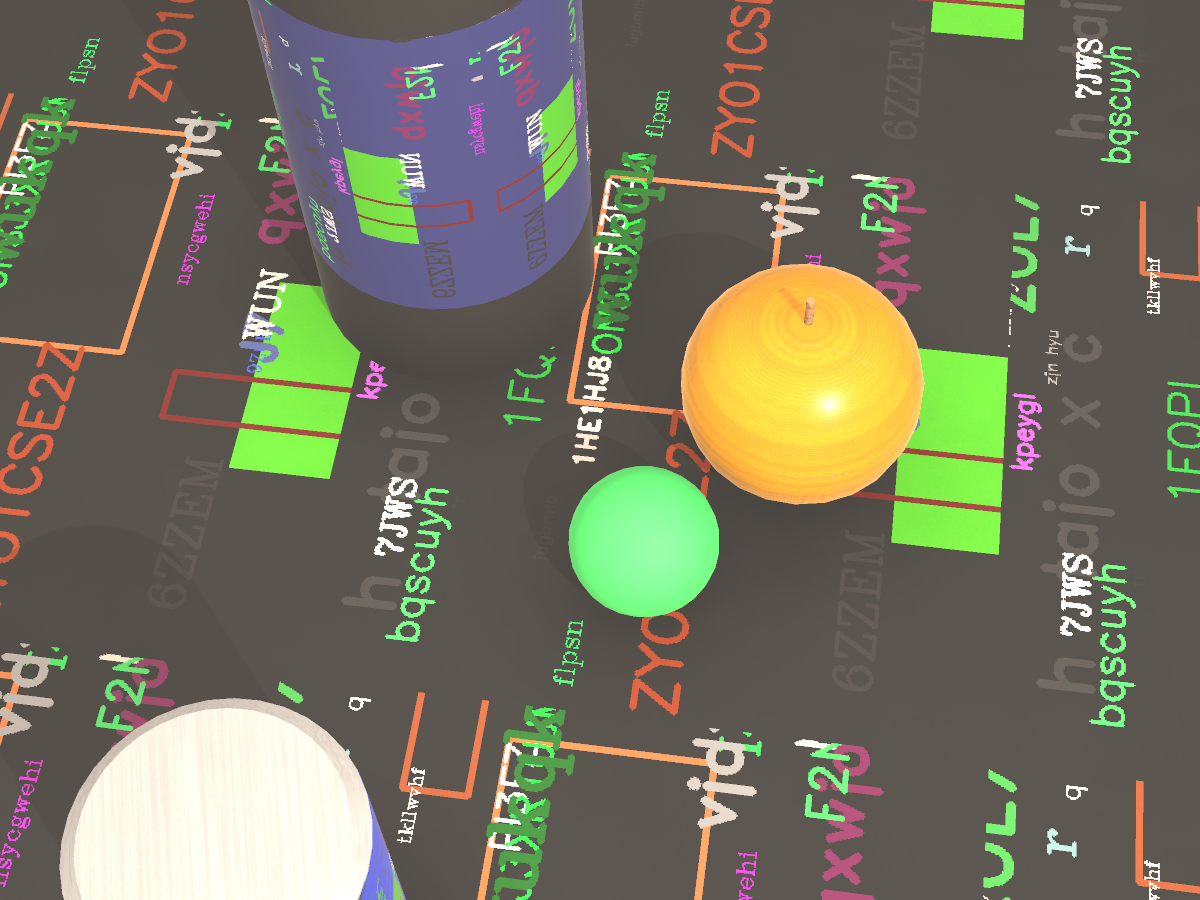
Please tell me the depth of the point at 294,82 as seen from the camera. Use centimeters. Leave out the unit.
50.8
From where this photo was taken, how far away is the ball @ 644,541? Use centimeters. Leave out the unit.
53.5
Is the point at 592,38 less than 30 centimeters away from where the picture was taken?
No.
